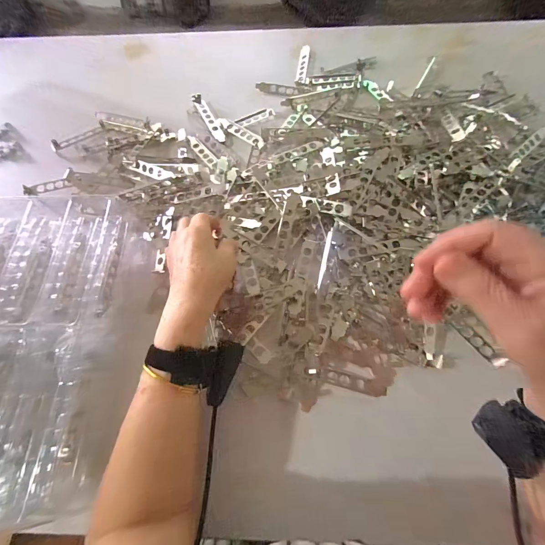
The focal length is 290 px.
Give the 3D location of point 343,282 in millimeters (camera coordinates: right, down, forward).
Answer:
(100, 14, 416)

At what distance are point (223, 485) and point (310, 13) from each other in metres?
1.243

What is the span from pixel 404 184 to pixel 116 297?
45.1cm

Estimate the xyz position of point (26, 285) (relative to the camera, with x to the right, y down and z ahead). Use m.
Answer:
(-0.319, 0.016, 0.381)

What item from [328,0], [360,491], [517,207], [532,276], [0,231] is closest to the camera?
[532,276]

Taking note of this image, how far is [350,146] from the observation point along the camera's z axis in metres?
0.509

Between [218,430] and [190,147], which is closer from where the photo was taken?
[218,430]

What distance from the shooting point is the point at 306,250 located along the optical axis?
0.444 metres

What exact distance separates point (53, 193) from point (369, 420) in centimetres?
60.2

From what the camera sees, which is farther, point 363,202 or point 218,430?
point 363,202

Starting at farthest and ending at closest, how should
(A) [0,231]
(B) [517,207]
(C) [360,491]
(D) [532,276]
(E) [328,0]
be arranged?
(E) [328,0] → (B) [517,207] → (A) [0,231] → (C) [360,491] → (D) [532,276]

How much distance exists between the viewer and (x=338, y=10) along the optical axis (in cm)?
91.7

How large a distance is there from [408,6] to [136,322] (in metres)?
1.117

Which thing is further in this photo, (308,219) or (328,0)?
(328,0)

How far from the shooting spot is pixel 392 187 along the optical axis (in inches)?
18.02

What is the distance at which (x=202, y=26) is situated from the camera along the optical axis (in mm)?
2027

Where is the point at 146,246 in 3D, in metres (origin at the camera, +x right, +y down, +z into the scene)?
(-0.190, -0.040, 0.446)

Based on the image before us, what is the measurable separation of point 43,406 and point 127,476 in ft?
0.445

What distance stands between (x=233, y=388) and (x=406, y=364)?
223mm

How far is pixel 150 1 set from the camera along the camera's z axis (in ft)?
6.747

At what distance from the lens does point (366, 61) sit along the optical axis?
2.004 feet

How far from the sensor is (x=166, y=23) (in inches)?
83.88

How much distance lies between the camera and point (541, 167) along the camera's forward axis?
0.483m
